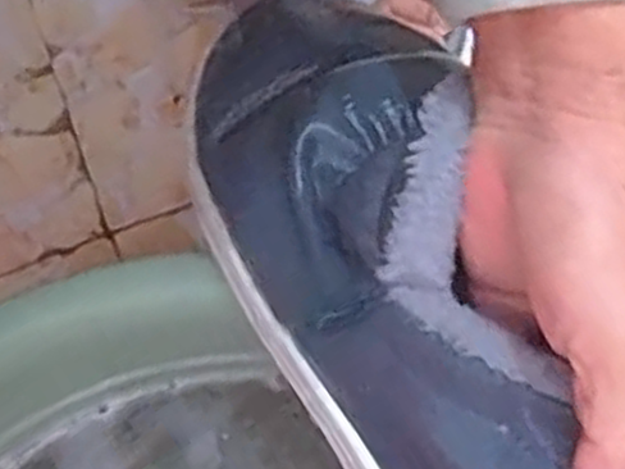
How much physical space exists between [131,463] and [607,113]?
300mm

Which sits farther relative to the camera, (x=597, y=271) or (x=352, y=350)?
(x=352, y=350)

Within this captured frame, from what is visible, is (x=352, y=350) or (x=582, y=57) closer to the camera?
(x=582, y=57)

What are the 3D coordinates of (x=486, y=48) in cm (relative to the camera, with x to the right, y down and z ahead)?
(5.0, -5.4, 27.8)

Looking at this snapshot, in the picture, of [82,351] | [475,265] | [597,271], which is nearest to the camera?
[597,271]

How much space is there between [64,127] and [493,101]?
37.6 centimetres

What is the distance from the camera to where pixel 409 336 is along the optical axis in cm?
29.8

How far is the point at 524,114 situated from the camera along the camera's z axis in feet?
0.874

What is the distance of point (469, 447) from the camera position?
29.0cm

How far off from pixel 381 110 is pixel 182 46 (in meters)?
0.291

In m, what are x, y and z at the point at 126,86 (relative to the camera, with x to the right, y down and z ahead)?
(-0.112, -0.089, 0.595)

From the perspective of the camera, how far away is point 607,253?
9.61 inches

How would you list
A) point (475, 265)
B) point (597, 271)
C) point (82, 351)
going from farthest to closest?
point (82, 351) → point (475, 265) → point (597, 271)

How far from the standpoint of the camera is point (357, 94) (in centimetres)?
35.1

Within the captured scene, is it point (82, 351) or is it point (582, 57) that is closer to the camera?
point (582, 57)

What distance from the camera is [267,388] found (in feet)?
1.521

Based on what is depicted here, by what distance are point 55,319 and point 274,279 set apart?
277 mm

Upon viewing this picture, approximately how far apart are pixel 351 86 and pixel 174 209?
0.820 ft

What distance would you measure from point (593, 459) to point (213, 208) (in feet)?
0.589

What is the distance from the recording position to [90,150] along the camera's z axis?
58.9 centimetres

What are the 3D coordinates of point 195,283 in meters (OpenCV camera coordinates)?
(-0.068, 0.029, 0.570)

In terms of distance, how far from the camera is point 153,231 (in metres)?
0.579

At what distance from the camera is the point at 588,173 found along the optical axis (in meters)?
0.246
